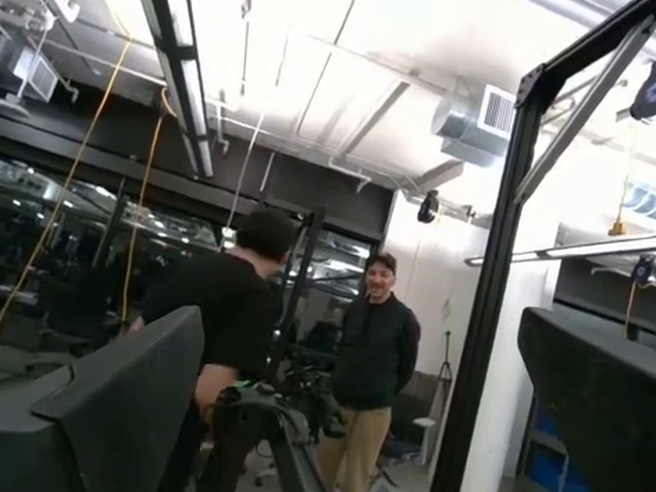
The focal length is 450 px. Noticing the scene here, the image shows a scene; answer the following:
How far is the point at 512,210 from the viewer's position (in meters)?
0.748

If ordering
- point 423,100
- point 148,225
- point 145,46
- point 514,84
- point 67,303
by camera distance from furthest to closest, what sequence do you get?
point 148,225 → point 67,303 → point 145,46 → point 423,100 → point 514,84

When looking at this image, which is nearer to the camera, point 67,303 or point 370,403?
point 370,403

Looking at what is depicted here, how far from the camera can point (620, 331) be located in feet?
16.927

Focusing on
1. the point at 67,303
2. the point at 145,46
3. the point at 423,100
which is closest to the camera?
the point at 423,100

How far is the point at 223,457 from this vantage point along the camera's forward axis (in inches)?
24.25

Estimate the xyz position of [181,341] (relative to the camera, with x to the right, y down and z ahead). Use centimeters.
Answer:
(-3.0, 2.0, 9.2)

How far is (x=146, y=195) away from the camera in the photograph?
4.454 m

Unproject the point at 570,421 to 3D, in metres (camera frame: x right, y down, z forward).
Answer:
(0.048, 0.034, 0.087)

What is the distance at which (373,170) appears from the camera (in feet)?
14.669

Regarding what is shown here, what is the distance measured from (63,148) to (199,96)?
2.739 m

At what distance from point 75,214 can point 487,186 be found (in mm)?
3845

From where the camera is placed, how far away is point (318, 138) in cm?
426.6

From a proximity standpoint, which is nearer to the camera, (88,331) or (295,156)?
(88,331)

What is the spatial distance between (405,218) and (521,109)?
3.799 meters

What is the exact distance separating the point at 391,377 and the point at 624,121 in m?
2.053

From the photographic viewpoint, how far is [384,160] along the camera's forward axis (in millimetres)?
4320

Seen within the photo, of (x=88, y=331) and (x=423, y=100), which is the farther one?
(x=88, y=331)

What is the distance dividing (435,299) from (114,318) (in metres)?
2.986

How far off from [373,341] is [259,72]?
235.2cm

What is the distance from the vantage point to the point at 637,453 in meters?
0.072

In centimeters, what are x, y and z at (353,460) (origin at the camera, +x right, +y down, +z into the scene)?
(11.6, 96.9, 201.4)

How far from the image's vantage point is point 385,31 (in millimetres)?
2652
